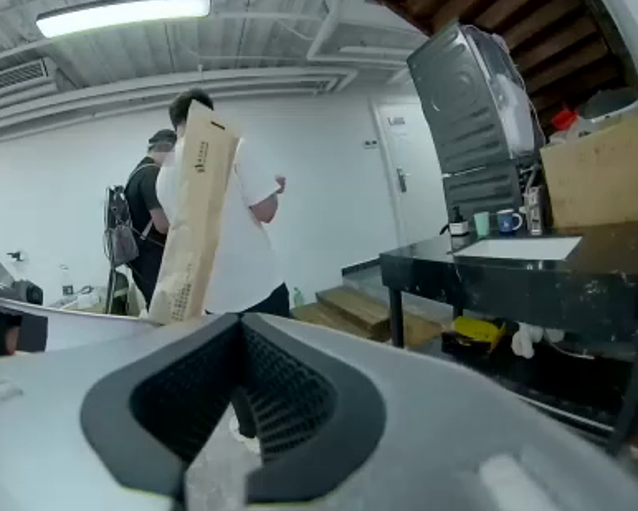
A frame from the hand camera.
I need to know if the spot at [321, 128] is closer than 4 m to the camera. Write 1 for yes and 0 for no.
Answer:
1
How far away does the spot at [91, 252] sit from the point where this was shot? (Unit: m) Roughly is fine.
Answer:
1.83 m
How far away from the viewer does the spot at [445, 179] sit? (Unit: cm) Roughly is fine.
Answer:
155 cm
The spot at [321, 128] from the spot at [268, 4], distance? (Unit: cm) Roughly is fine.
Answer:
149 cm
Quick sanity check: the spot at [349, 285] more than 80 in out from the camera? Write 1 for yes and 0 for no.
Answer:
1
